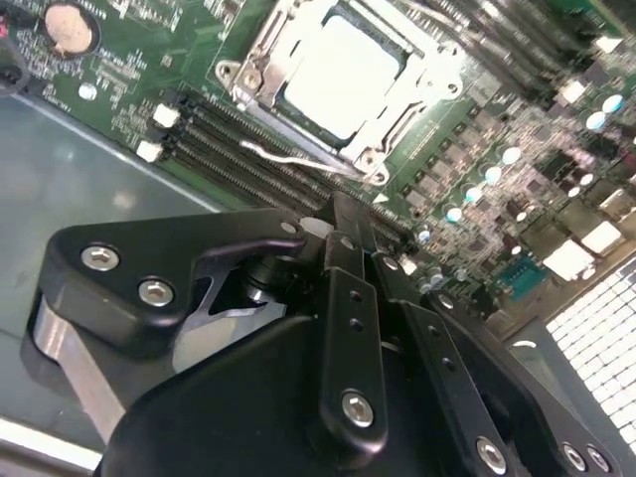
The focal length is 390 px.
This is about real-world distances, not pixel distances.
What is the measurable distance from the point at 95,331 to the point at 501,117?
20.1 cm

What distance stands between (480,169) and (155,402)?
0.653 ft

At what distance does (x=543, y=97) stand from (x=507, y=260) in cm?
10.1

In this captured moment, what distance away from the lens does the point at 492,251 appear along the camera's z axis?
238 mm

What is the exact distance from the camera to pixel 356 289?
95mm

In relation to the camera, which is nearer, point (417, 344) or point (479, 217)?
point (417, 344)

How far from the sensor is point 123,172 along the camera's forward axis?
0.671 ft

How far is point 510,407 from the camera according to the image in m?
0.09

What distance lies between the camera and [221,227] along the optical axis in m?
0.10

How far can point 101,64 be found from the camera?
188 millimetres

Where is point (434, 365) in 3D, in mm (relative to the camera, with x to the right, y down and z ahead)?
(24, 26, 81)

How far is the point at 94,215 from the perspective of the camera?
219 mm

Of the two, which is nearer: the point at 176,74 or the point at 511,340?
the point at 176,74

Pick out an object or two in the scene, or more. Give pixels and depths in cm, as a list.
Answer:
- chip [343,75]: 18.2 cm

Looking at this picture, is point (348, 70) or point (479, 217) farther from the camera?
point (479, 217)

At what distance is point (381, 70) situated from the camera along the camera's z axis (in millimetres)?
181

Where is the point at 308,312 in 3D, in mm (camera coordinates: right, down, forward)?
(-2, 19, 97)

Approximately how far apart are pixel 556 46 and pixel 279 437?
0.20m
